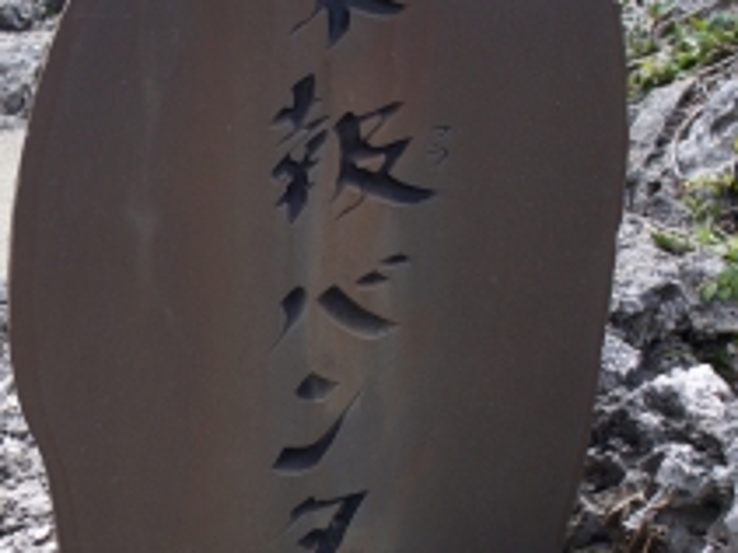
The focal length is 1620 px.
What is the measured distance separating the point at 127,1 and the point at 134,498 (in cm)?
83

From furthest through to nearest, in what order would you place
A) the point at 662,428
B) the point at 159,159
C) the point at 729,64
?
1. the point at 729,64
2. the point at 662,428
3. the point at 159,159

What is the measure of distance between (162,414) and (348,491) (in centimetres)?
36

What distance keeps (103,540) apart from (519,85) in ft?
3.41

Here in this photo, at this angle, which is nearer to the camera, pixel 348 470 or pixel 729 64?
pixel 348 470

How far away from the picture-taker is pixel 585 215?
9.48 ft

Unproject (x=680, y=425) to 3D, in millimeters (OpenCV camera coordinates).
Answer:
(596, 290, 3254)

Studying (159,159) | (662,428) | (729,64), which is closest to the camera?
(159,159)

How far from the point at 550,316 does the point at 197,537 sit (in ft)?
2.38

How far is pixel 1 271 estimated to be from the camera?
18.2 ft

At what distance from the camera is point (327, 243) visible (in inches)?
106

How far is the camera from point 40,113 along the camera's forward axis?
8.12ft

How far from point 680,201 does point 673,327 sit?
0.66 metres

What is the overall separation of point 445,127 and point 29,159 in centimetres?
70

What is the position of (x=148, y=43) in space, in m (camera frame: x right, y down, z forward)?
(-0.34, -0.36, 2.52)

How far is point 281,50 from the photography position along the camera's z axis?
2600 millimetres

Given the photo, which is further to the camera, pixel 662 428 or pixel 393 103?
pixel 662 428

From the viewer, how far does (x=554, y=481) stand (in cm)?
299

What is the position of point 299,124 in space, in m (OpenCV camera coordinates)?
(-0.11, -0.25, 2.64)

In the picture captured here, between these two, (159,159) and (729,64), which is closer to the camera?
(159,159)

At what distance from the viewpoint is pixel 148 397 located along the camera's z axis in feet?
8.78

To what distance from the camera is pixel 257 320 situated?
2692 millimetres

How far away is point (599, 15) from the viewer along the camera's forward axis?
2.82 metres
